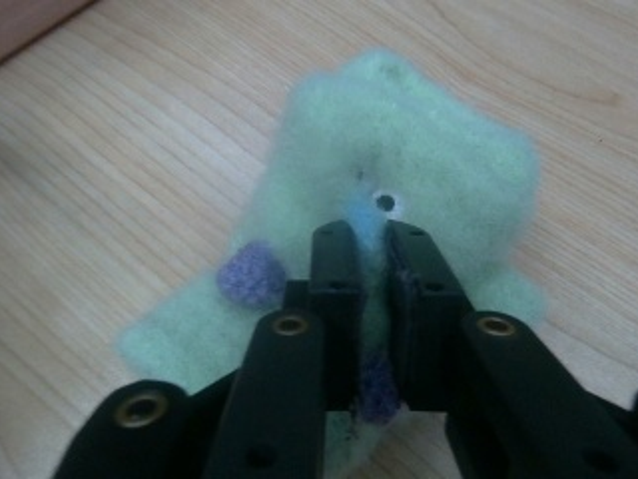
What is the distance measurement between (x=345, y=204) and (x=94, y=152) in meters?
0.117

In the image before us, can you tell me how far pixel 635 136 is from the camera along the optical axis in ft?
0.547

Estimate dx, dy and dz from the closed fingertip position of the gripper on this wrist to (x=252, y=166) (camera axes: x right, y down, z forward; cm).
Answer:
(-3.5, -3.3, 4.8)

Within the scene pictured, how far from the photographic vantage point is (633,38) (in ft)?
0.621

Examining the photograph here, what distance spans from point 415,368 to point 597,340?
95mm

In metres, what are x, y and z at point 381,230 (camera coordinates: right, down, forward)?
(0.013, -0.002, 0.090)

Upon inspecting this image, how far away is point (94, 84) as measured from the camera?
0.176 metres

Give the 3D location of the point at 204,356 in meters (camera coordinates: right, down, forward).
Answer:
(-0.024, 0.025, 0.092)

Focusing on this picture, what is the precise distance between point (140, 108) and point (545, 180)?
0.516 feet

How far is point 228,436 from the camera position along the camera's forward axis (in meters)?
0.049

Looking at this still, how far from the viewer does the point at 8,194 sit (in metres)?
0.155

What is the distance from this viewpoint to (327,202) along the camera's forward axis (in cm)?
9.3

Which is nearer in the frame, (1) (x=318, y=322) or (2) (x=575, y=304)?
(1) (x=318, y=322)

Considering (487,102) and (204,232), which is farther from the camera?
(487,102)

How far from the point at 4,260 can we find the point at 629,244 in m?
0.212

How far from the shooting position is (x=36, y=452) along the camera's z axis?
0.396 feet

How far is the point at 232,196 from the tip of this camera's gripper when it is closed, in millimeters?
63

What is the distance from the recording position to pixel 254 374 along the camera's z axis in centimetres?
5.8

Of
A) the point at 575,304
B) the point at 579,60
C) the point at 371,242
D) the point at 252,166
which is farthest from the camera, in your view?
the point at 579,60

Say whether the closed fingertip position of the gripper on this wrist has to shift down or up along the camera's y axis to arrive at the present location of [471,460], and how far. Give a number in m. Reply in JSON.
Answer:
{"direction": "down", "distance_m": 0.025}

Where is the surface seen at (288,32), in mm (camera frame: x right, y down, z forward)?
(-14, -90, 189)

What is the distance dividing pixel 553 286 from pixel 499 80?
0.293 ft

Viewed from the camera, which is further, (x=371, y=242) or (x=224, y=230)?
(x=224, y=230)

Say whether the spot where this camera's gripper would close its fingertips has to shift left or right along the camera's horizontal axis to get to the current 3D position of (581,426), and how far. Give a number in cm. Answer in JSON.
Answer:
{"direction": "right", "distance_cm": 2.0}

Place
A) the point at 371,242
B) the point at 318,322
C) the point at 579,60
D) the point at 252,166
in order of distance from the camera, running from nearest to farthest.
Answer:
the point at 318,322, the point at 371,242, the point at 252,166, the point at 579,60

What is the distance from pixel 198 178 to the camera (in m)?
0.158

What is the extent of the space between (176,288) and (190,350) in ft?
0.171
